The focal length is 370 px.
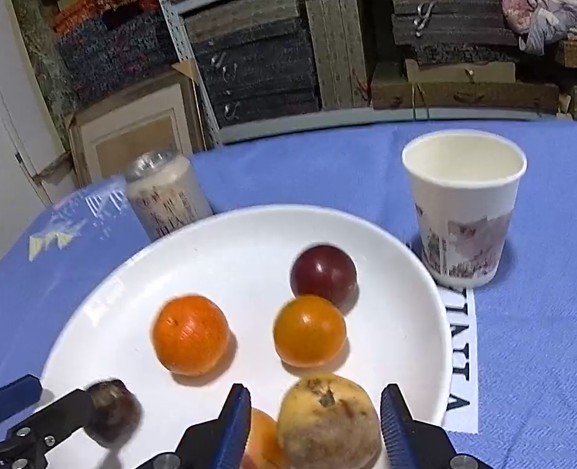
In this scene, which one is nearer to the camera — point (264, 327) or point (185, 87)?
point (264, 327)

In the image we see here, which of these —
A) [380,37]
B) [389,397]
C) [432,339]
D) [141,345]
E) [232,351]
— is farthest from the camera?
[380,37]

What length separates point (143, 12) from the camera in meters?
1.157

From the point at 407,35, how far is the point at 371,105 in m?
0.268

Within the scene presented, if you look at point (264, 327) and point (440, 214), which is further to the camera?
point (264, 327)

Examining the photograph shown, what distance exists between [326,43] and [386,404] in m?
1.194

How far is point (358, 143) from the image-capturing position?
1.331ft

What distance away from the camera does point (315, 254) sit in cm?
21.1

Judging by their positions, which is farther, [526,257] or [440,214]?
[526,257]

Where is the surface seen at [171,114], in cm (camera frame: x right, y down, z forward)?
(-40.3, -42.6, 120.3)

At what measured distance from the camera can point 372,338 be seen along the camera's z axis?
196mm

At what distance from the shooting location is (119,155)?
4.307ft

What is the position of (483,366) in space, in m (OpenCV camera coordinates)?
(0.104, 0.068, 0.170)

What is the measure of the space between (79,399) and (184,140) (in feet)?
3.875

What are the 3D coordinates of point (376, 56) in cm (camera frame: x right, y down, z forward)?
(28.9, -63.5, 117.4)

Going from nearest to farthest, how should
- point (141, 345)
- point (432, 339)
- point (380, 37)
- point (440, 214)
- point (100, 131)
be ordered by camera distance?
point (432, 339) < point (440, 214) < point (141, 345) < point (380, 37) < point (100, 131)

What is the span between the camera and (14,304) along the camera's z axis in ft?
1.196

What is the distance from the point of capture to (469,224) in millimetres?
184

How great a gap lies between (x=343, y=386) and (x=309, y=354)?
0.121ft

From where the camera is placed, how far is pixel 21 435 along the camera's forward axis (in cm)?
10.8

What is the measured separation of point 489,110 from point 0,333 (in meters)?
1.277

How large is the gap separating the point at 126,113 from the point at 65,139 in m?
0.386

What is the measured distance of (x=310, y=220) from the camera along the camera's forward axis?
26.6 cm
